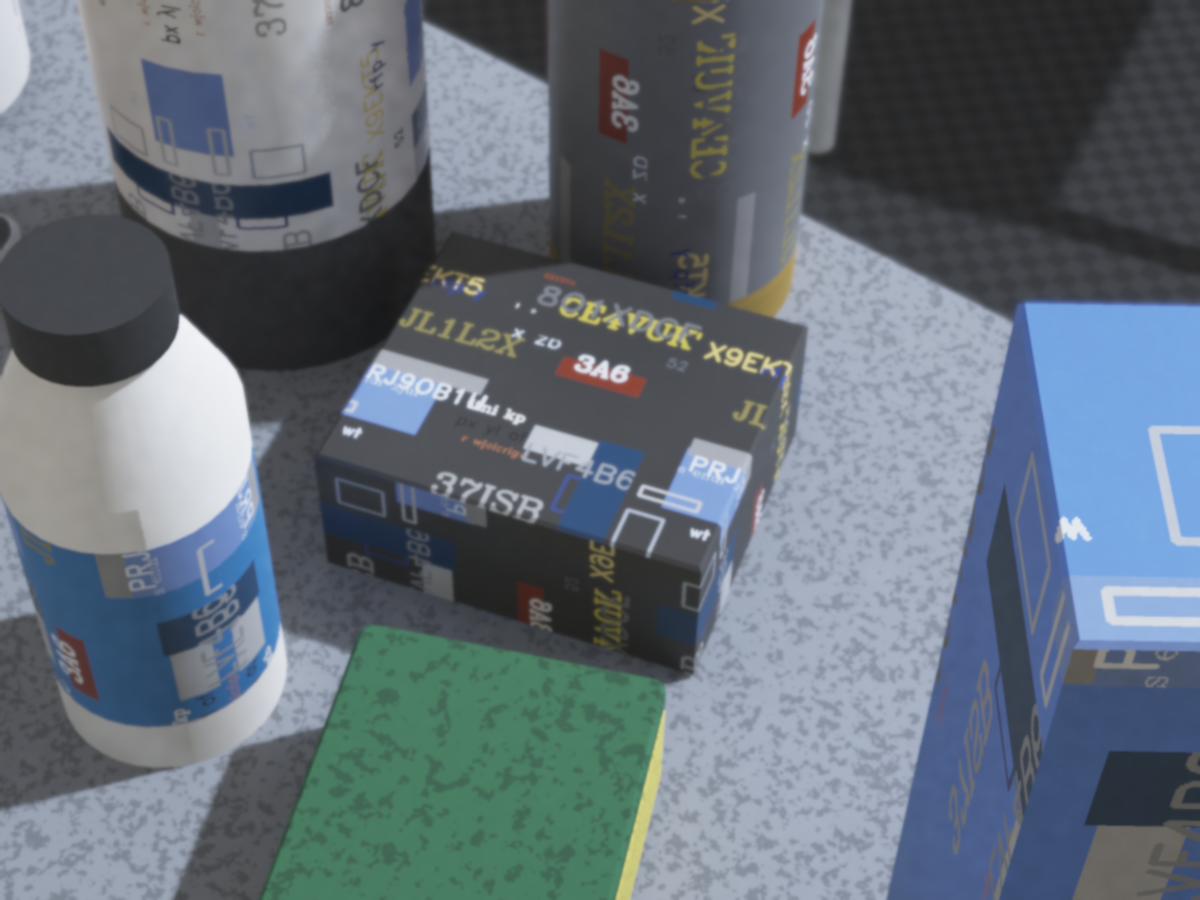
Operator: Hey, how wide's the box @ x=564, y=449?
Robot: 9 cm
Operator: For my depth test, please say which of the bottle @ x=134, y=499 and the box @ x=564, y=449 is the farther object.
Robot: The box
